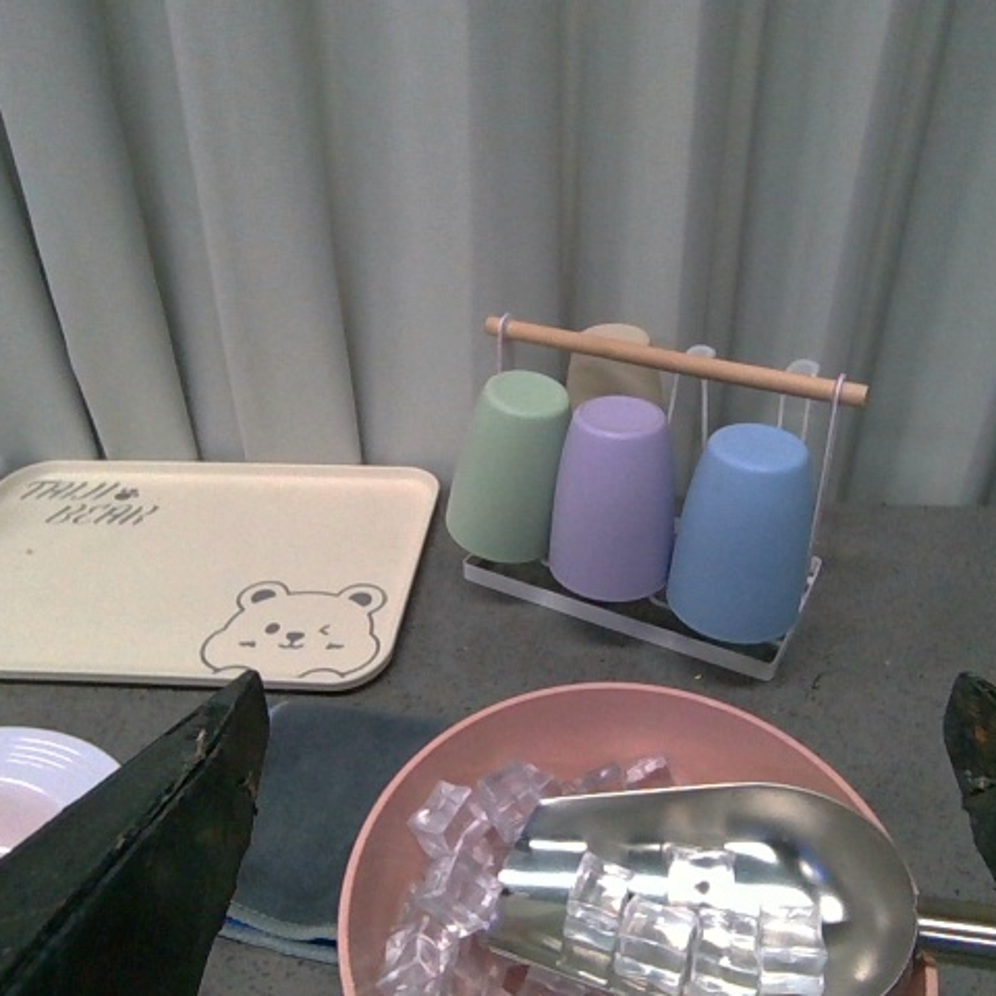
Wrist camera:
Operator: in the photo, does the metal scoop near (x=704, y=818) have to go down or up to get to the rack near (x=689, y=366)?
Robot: up
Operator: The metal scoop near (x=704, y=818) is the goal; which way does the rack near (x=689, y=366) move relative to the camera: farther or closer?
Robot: closer
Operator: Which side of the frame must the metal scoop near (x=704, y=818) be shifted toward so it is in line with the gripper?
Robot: left
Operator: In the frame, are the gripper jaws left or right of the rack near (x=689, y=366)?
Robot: left
